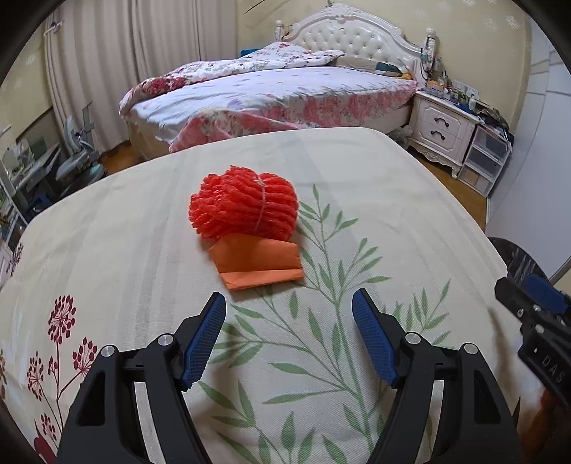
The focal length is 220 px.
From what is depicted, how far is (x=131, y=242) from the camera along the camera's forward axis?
0.557 feet

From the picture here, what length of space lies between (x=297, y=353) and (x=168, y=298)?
96 mm

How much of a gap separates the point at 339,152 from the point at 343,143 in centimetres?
3.1

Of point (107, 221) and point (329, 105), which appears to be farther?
point (329, 105)

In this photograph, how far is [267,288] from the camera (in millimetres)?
142

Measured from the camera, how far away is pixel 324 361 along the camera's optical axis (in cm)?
11.0

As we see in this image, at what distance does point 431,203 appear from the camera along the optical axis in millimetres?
192

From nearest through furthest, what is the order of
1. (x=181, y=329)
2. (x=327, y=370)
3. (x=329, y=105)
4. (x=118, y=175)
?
1. (x=181, y=329)
2. (x=327, y=370)
3. (x=118, y=175)
4. (x=329, y=105)

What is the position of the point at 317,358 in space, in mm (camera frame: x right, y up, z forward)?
(17, -67, 112)

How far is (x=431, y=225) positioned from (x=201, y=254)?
0.204 meters

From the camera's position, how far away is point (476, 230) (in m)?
0.168

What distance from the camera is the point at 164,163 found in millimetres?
261

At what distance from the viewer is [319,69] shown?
109.0 cm

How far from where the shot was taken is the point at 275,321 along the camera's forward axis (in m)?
0.127

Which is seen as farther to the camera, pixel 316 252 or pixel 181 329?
pixel 316 252

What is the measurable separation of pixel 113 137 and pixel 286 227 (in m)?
2.883

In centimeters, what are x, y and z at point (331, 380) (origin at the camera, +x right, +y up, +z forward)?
(2.4, -7.8, 10.2)
